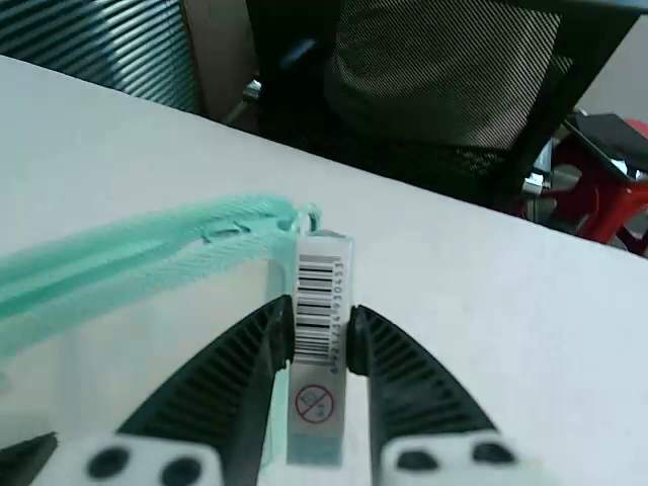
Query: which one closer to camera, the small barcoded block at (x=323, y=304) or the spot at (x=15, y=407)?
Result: Looks like the small barcoded block at (x=323, y=304).
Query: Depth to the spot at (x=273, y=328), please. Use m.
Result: 0.124 m from the camera.
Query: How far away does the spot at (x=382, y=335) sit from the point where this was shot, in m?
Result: 0.122 m.
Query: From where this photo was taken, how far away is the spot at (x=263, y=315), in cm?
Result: Close to 12.9 cm.
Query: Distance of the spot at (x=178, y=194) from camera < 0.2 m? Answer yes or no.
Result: no
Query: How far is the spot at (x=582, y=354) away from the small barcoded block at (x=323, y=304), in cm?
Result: Just about 32.6 cm.
